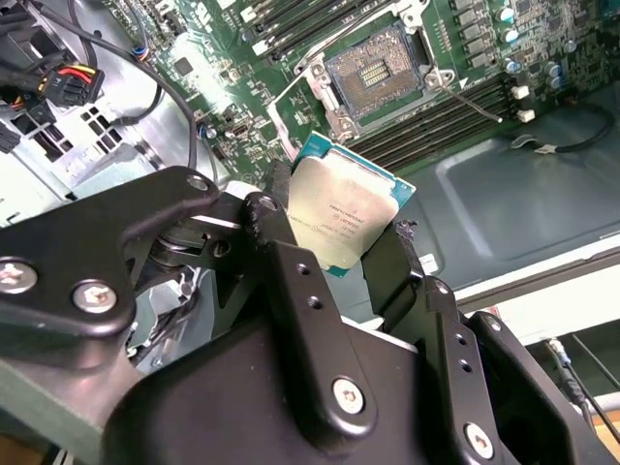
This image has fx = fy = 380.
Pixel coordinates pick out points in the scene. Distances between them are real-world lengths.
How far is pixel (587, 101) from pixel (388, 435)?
31.3 cm

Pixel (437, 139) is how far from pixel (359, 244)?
19.3 cm

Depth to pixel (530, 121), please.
30.0 cm

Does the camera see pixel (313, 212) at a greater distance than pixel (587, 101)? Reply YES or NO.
NO

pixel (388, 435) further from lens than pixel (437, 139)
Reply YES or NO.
NO

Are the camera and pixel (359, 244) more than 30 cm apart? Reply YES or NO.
NO

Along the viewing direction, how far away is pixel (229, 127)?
30.9 cm

